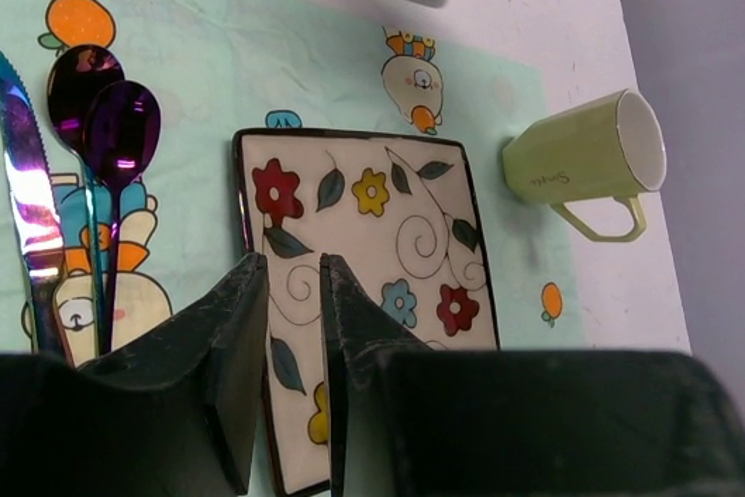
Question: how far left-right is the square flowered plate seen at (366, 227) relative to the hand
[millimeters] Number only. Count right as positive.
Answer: +41

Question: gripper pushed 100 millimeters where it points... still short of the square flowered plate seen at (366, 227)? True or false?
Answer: True.

